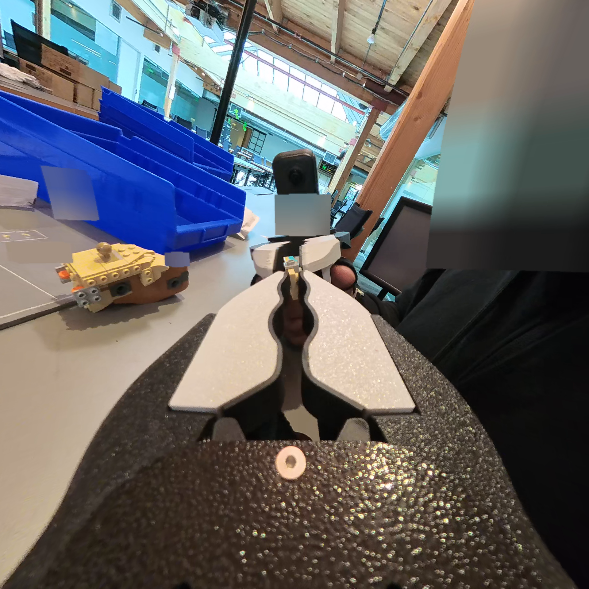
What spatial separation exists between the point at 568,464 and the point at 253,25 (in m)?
7.00

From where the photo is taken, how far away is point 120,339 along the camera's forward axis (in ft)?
0.66

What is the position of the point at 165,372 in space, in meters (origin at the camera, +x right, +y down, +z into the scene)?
(-0.037, 0.023, 0.072)

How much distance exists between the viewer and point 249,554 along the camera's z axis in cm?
3.8

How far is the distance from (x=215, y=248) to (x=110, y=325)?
0.850ft

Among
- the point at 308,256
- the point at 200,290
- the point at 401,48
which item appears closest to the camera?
the point at 308,256

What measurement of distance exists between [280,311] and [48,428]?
0.486 ft

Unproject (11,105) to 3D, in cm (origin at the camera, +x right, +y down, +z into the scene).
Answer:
(-32.8, -21.9, 28.6)

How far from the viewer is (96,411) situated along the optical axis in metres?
0.15

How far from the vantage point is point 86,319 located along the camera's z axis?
20.3 cm

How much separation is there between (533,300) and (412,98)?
1.74 meters

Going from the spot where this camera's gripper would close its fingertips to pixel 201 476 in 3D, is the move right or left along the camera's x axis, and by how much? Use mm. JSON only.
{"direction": "left", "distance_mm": 17}

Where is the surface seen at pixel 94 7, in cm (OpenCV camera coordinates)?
(-367.6, -526.2, 453.1)

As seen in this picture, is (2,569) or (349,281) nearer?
(2,569)

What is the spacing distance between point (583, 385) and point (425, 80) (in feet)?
5.95

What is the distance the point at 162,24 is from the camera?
4.88 m

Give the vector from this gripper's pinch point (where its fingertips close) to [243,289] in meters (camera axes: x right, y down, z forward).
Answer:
(-0.075, 0.003, 0.220)

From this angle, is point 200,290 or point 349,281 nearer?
point 349,281

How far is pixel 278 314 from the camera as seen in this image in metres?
0.10

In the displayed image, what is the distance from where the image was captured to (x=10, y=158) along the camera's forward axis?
318mm

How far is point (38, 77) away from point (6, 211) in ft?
8.43

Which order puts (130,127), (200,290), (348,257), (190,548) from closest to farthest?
1. (190,548)
2. (200,290)
3. (130,127)
4. (348,257)

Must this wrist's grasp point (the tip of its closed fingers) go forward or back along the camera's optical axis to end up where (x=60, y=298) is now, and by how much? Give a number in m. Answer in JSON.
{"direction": "forward", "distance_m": 0.062}

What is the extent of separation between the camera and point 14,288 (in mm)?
195

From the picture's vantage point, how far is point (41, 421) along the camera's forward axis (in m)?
0.14

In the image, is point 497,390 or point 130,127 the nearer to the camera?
point 497,390

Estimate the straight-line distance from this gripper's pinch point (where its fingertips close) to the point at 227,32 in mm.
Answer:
7025
